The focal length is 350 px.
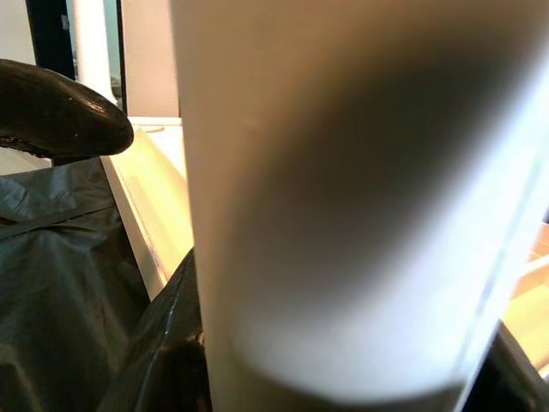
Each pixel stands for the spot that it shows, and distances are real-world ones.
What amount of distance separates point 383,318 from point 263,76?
0.042m

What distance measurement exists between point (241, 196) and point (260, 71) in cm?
1.8

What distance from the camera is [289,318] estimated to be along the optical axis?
0.189 feet

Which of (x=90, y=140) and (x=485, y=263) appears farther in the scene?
(x=90, y=140)

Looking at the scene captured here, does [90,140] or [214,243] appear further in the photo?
[90,140]

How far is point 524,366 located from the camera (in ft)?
0.206

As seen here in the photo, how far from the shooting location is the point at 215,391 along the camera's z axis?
0.218 feet

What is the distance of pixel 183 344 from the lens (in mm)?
62

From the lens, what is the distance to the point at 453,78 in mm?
43

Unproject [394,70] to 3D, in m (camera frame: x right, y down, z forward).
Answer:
(0.015, -0.016, 0.043)

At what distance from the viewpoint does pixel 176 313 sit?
6.6cm

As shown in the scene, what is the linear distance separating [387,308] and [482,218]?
20mm

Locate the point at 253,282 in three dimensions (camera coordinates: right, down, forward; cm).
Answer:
(-0.4, 1.4, 5.7)

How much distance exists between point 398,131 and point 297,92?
0.015m

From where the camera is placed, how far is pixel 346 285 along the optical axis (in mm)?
54

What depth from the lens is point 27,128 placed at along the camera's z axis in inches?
4.39

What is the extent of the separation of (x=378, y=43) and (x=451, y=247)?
0.103 feet

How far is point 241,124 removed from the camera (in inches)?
1.92

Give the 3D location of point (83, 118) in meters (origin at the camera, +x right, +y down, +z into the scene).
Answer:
(-0.062, -0.026, 0.110)

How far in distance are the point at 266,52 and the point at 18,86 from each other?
9.9 centimetres

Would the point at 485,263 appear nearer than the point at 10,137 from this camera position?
Yes
